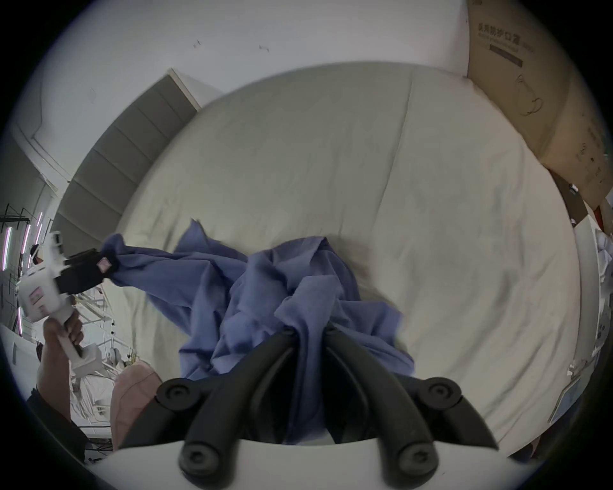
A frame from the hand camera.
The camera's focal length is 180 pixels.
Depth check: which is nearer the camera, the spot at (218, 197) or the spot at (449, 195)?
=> spot at (449, 195)
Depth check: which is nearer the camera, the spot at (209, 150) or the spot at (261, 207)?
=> spot at (261, 207)
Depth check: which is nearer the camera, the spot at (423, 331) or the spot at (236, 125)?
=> spot at (423, 331)
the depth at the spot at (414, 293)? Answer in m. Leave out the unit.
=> 0.159
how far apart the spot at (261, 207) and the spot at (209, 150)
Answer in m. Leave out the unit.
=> 0.322
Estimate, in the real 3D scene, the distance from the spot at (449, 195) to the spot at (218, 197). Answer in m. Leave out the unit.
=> 0.367
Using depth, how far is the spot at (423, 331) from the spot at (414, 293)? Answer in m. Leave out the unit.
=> 0.040
